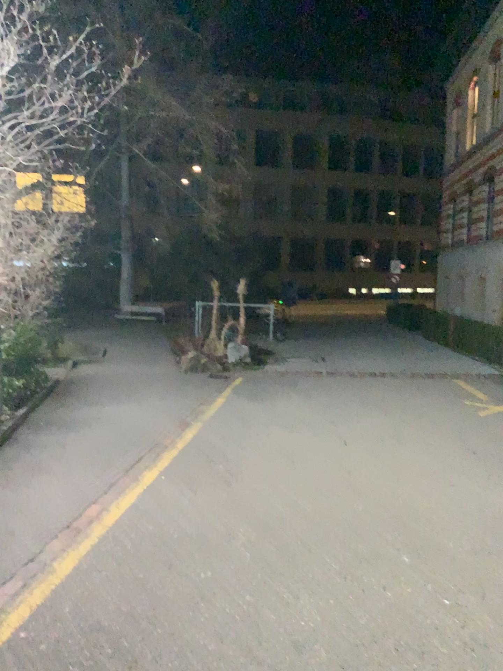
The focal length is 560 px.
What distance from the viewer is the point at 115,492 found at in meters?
4.43

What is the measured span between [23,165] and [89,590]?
325cm

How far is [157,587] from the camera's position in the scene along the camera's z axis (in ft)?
9.94

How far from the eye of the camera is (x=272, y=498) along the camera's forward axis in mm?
4316

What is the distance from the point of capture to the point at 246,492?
14.6 ft

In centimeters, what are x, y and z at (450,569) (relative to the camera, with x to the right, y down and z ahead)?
(115, 138, 319)

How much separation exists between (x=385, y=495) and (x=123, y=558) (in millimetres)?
2076

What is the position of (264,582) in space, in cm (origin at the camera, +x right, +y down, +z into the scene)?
(8, 139, 307)

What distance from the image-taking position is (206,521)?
390 centimetres

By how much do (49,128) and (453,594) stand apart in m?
4.19

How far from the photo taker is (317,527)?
3787mm

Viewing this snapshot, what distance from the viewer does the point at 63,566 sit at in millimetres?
3273

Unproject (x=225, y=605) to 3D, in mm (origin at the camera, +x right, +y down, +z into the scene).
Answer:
(-128, 1412, 2842)

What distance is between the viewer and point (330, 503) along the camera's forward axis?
4199mm

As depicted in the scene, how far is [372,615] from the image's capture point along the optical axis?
2.74m
